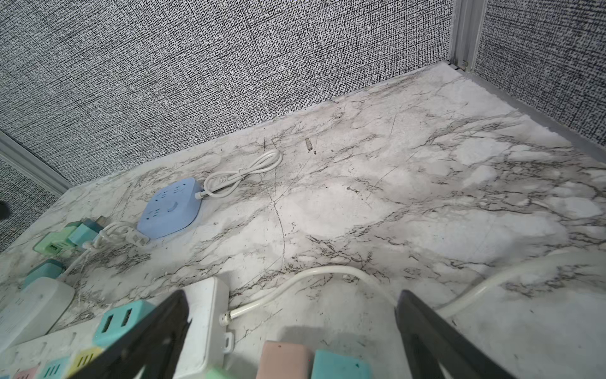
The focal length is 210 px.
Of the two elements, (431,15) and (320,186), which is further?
(431,15)

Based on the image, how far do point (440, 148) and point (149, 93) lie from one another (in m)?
0.608

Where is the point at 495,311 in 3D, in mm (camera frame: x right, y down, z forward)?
(153, 91, 162)

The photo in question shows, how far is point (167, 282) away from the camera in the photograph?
292mm

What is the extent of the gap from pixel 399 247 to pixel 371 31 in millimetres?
383

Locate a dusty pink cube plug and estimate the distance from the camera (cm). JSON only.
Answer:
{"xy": [285, 359], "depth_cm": 16.7}

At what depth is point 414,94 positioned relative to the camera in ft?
1.299

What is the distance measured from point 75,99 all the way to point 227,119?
379mm

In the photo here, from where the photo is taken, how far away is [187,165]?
523 millimetres

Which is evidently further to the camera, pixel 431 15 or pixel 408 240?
pixel 431 15

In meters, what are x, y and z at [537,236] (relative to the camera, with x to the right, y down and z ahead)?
(0.211, 0.043, 0.185)

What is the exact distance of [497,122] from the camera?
28.7 centimetres

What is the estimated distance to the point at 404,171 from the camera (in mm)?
284

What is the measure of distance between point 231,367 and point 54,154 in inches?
32.96

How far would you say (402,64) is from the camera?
0.437m

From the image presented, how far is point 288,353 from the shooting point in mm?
169

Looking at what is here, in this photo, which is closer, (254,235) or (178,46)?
(254,235)

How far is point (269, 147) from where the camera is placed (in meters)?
0.444
